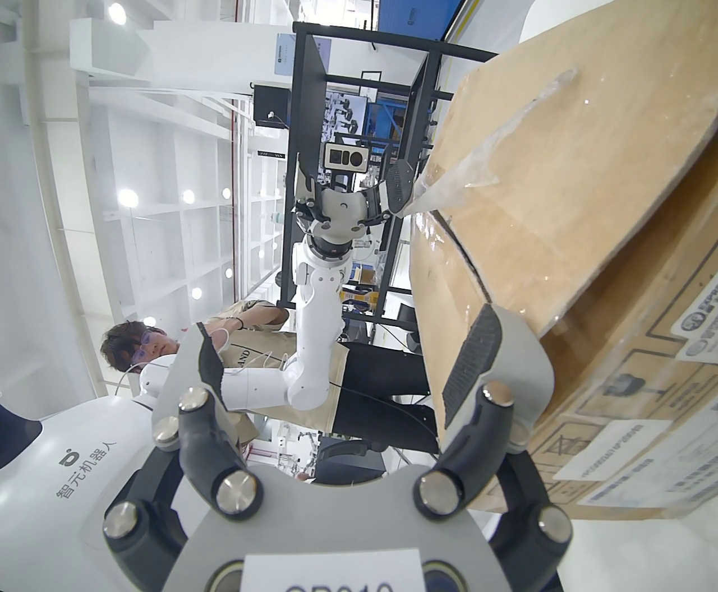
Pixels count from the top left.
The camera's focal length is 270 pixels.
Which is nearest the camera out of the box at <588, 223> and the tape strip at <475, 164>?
The box.
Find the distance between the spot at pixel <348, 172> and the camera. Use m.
0.382 m.
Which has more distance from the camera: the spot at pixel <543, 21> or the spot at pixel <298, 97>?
The spot at pixel <298, 97>.
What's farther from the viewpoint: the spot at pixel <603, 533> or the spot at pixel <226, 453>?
The spot at pixel <603, 533>.
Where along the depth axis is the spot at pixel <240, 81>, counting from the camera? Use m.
3.299 m.
